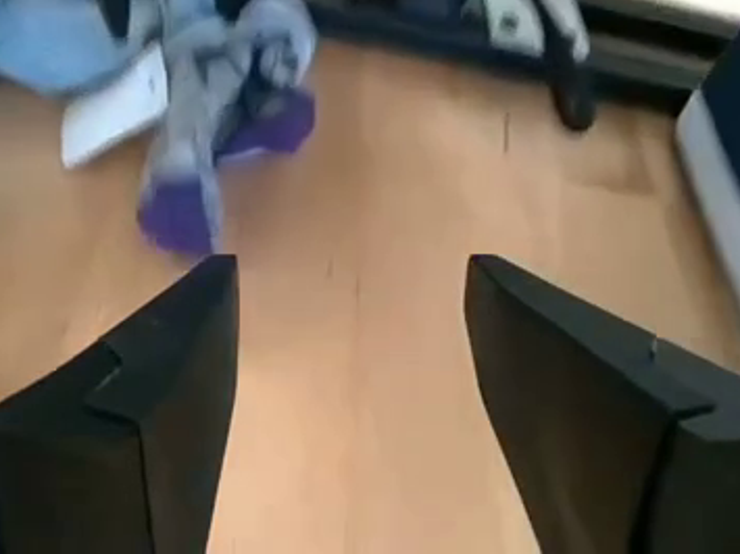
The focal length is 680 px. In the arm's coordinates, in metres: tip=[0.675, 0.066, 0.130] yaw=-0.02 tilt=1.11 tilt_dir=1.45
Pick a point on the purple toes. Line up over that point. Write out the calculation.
Purple toes: at (178, 211)
Spot straight below the gripper: (237, 526)
Offset right in the picture ≈ -0.031 m
Offset up in the picture ≈ 0.087 m
Picture right, in the arm's axes = (cos(yaw), sin(yaw)) = (cos(-0.02), sin(-0.02)) = (1.000, -0.020)
Picture up, in the arm's axes = (-sin(yaw), cos(yaw)) = (0.020, 1.000)
Move = offset right × picture right + offset up × picture up = -0.031 × (1.000, -0.020) + 0.087 × (0.020, 1.000) = (-0.029, 0.088) m
Target = tip + move = (0.675, 0.066) + (-0.029, 0.088) = (0.646, 0.154) m
Length of the move = √((-0.029)² + 0.088²) = 0.093 m
Already lined up (within 0.02 m)? 0.093 ≥ 0.02, so no
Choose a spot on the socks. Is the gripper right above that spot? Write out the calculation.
Socks: at (217, 67)
Spot straight below the gripper: (237, 526)
Offset right in the picture ≈ -0.024 m
Offset up in the picture ≈ 0.140 m
Picture right, in the arm's axes = (cos(yaw), sin(yaw)) = (cos(-0.02), sin(-0.02)) = (1.000, -0.020)
Picture up, in the arm's axes = (-sin(yaw), cos(yaw)) = (0.020, 1.000)
Move = offset right × picture right + offset up × picture up = -0.024 × (1.000, -0.020) + 0.140 × (0.020, 1.000) = (-0.021, 0.140) m
Target = tip + move = (0.675, 0.066) + (-0.021, 0.140) = (0.654, 0.206) m
Length of the move = √((-0.021)² + 0.140²) = 0.142 m
Lined up (within 0.02 m)? 0.142 ≥ 0.02, so no
